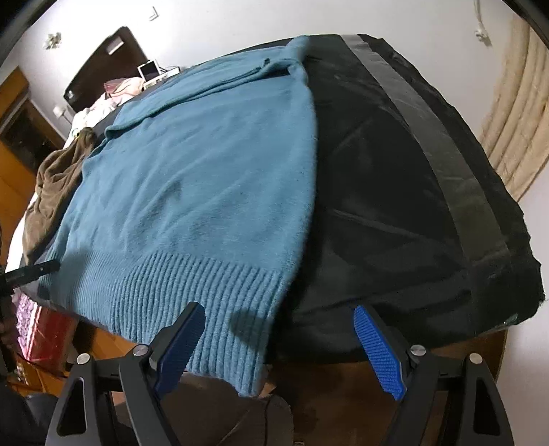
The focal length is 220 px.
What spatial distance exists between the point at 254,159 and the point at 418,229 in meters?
0.136

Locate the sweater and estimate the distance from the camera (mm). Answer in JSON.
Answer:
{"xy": [204, 193], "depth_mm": 167}

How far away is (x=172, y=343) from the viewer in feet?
0.233

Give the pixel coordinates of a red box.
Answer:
(41, 330)

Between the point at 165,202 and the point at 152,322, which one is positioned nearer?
the point at 152,322

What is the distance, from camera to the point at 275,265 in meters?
0.127

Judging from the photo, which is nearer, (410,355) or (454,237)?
(410,355)

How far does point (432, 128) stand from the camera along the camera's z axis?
0.183 m

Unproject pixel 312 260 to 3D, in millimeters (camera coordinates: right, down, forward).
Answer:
(23, 23, 133)

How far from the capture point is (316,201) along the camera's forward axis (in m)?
0.154

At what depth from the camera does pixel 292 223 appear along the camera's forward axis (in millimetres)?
141

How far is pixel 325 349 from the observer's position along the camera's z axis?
0.106m

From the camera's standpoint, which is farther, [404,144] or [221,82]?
[221,82]

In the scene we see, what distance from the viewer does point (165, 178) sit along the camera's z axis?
18.7cm

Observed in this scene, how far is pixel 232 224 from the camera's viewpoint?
0.147m

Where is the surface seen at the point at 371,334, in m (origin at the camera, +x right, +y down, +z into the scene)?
(0.042, 0.048, 0.082)

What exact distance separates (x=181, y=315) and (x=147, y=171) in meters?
0.174

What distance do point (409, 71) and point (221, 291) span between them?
436 mm

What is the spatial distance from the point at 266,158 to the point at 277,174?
0.023m
